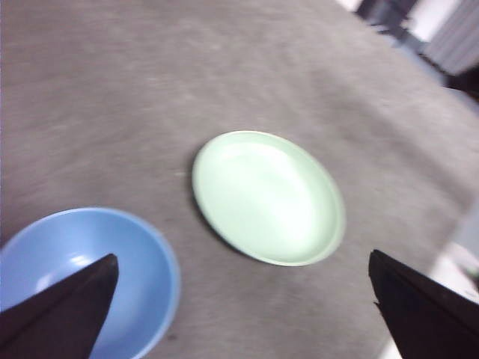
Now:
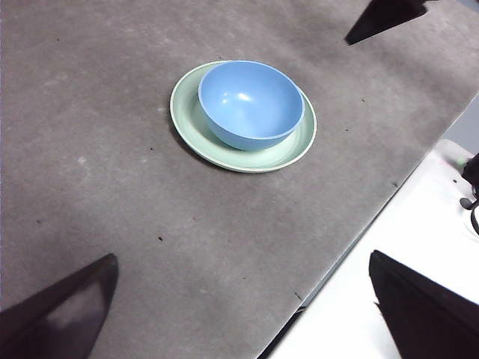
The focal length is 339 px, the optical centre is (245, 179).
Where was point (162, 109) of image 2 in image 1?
[182, 173]
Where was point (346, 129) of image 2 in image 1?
[366, 221]
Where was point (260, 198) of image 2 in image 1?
[281, 295]
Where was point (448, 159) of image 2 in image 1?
[462, 268]
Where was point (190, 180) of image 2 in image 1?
[207, 265]
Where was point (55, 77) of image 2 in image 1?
[68, 119]
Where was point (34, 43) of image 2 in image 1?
[48, 75]
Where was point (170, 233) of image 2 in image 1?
[181, 334]
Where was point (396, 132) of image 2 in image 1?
[412, 231]
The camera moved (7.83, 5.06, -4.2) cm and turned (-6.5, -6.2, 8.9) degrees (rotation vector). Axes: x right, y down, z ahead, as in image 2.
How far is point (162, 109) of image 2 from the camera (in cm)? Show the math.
In image 1: (182, 173)
Lens distortion: small
With the camera's turn undone = (182, 173) rotated by (6.5, 6.2, -8.9) degrees = (216, 142)
Disparity in x = 216 − 162 = 54 px
Pixels from centre = 216 − 245 = -29 px
Depth = (focal length × move right − pixels from centre × move ahead) ÷ disparity = (339 × 7.83 − (-29) × (-4.2)) ÷ 54 = (2654.37 − 121.8) ÷ 54 = 2532.57 ÷ 54 = 46.9 cm
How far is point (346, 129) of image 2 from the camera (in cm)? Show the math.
In image 1: (366, 221)
Lens distortion: small
With the camera's turn undone = (366, 221) rotated by (6.5, 6.2, -8.9) degrees = (411, 161)
Disparity in x = 411 − 346 = 65 px
Pixels from centre = 411 − 245 = 166 px
Depth = (focal length × move right − pixels from centre × move ahead) ÷ disparity = (339 × 7.83 − 166 × (-4.2)) ÷ 65 = (2654.37 − (-697.2)) ÷ 65 = 3351.57 ÷ 65 = 51.6 cm
